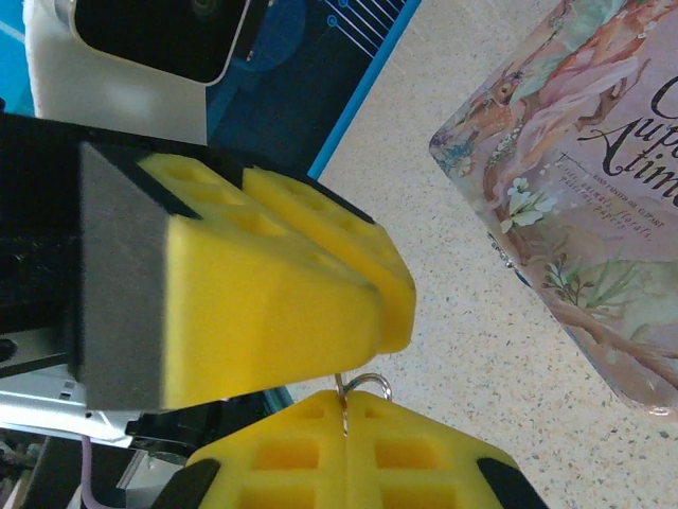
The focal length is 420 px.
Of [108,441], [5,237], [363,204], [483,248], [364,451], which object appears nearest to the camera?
[364,451]

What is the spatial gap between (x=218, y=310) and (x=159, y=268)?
0.039 feet

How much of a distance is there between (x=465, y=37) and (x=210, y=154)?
1.670 feet

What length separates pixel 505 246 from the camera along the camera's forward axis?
0.767ft

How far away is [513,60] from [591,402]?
0.234 metres

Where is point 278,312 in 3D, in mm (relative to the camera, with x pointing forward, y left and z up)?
(69, 10, -9)

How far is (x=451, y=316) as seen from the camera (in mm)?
353

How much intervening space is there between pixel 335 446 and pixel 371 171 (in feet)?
1.711

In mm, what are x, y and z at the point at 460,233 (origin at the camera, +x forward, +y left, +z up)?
(386, -111, 23)

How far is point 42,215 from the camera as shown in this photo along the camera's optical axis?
0.095m

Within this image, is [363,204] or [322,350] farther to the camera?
[363,204]

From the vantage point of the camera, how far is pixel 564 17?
273 millimetres

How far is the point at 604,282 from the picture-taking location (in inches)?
7.26

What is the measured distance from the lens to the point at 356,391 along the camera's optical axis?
8.9 centimetres

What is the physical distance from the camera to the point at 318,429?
0.237ft

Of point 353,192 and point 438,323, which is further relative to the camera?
point 353,192

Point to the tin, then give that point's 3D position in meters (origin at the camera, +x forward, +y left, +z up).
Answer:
(593, 191), at (0.207, -0.128, 0.034)

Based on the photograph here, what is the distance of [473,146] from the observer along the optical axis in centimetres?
29.0
